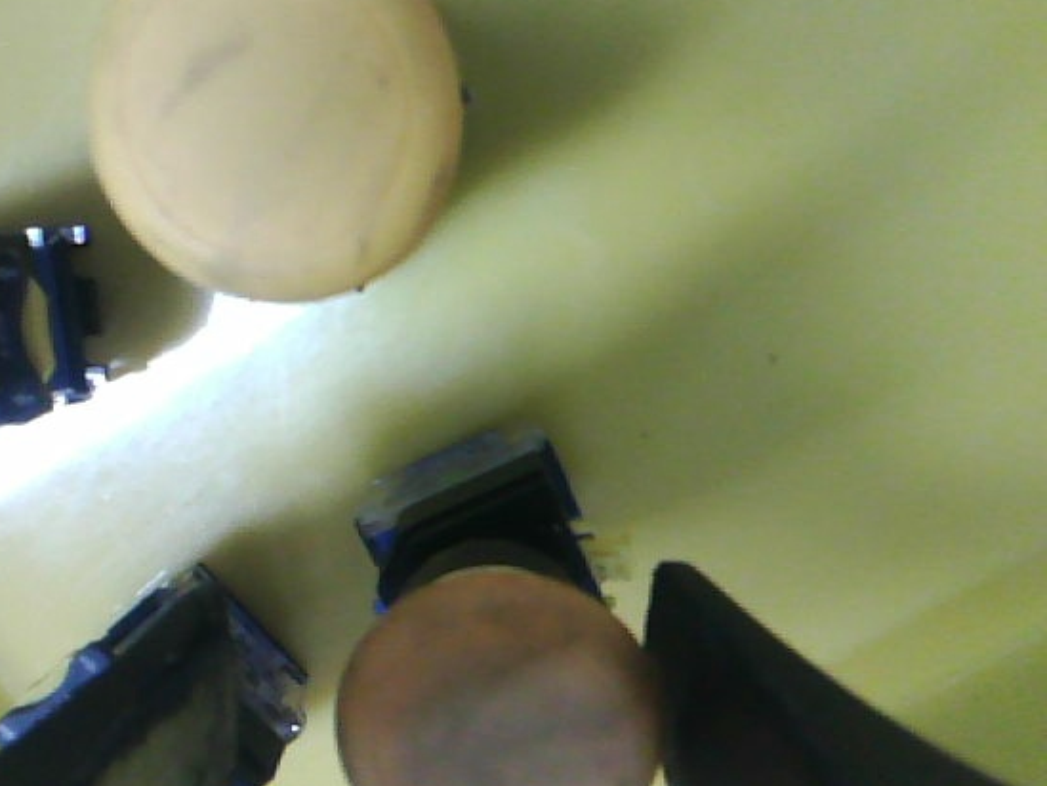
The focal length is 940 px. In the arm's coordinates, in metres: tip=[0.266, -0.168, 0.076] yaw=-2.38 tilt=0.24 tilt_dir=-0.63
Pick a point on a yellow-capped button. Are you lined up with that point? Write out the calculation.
Yellow-capped button: pixel (494, 710)
Going straight down, the gripper lands at: (454, 649)
Gap right in the picture ≈ 0.005 m
Gap up in the picture ≈ -0.001 m
Picture right, in the arm's axes = (cos(yaw), sin(yaw)) = (cos(-2.38), sin(-2.38)) = (-0.724, -0.690)
Picture up, in the arm's axes = (-sin(yaw), cos(yaw)) = (0.690, -0.724)
Move = gap right × picture right + gap up × picture up = 0.005 × (-0.724, -0.690) + (-0.001) × (0.690, -0.724) = (-0.004, -0.003) m
New position = tip + move = (0.266, -0.168) + (-0.004, -0.003) = (0.262, -0.171) m
Length of the move = √((-0.004)² + (-0.003)²) = 0.005 m
Lined up (within 0.02 m)? 0.005 < 0.02, so yes
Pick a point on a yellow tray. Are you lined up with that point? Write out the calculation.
Yellow tray: pixel (819, 243)
Going straight down, the gripper lands at: (454, 649)
Gap right in the picture ≈ 0.064 m
Gap up in the picture ≈ 0.050 m
Picture right, in the arm's axes = (cos(yaw), sin(yaw)) = (cos(-2.38), sin(-2.38)) = (-0.724, -0.690)
Picture up, in the arm's axes = (-sin(yaw), cos(yaw)) = (0.690, -0.724)
Move = gap right × picture right + gap up × picture up = 0.064 × (-0.724, -0.690) + 0.050 × (0.690, -0.724) = (-0.012, -0.080) m
New position = tip + move = (0.266, -0.168) + (-0.012, -0.080) = (0.254, -0.248) m
Length of the move = √((-0.012)² + (-0.080)²) = 0.081 m
Lined up (within 0.02 m)? 0.081 ≥ 0.02, so no
